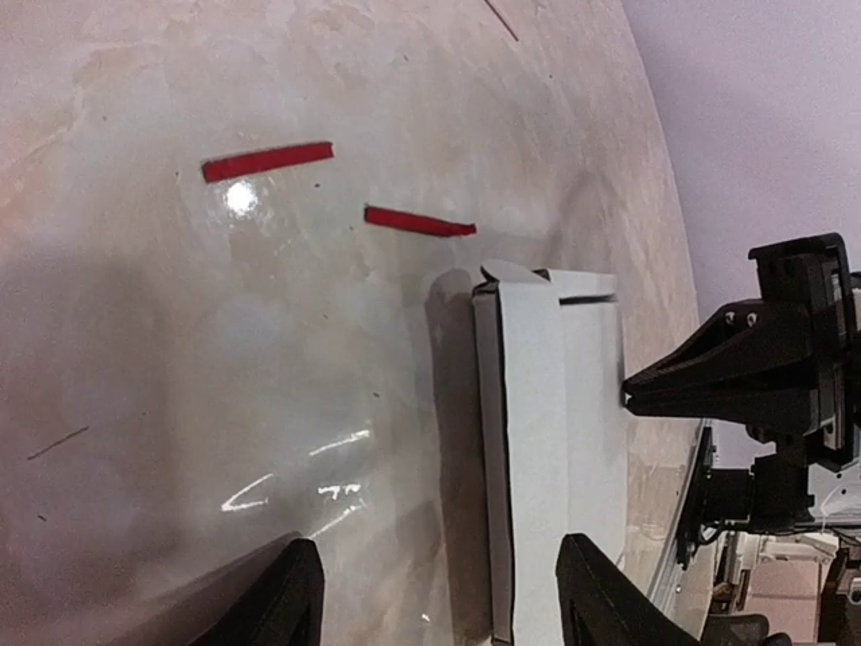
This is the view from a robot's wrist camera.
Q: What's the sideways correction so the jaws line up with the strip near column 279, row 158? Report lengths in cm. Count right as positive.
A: -3.5
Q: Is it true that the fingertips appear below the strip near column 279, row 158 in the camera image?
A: yes
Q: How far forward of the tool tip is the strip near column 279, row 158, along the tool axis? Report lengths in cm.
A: 4.3
